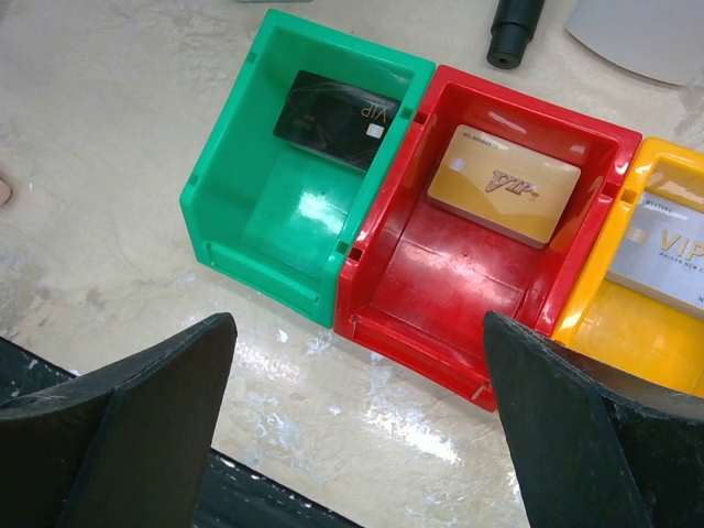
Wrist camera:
Scanning the gripper left-to-right across the camera view, does it line up with the pale greyish card at x=658, y=261 before or after crossing where it is now?
after
Which direction, left or right, would you tug the pale greyish card at x=658, y=261 to get it nearer the middle of the image?
left
